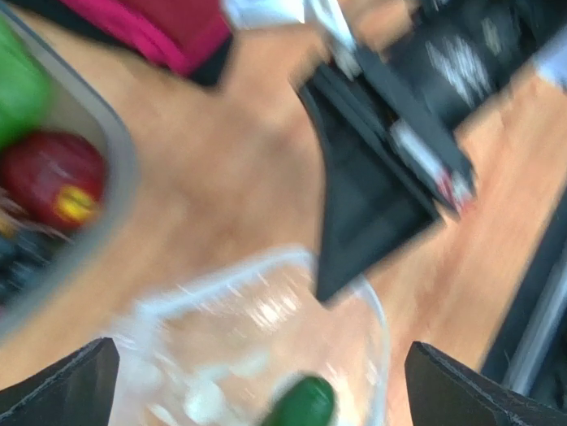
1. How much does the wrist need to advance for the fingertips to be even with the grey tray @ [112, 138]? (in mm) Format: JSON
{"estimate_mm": 234}
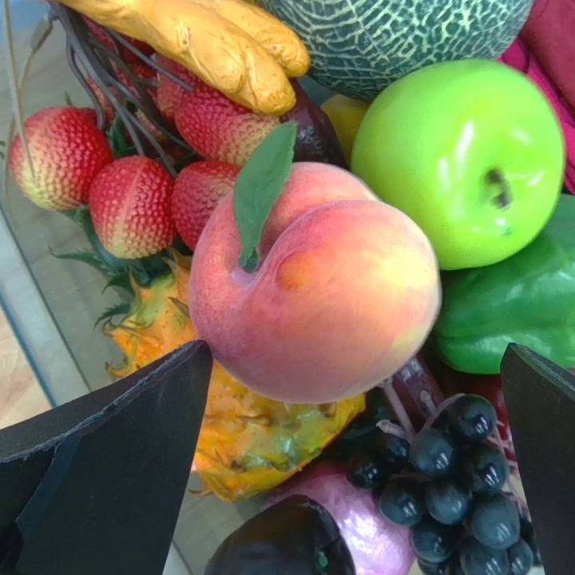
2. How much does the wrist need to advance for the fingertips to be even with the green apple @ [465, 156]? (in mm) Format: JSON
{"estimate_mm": 62}
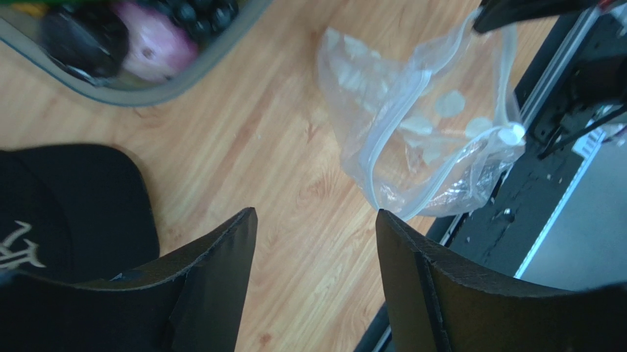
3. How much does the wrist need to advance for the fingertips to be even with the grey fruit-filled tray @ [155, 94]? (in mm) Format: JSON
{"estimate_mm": 141}
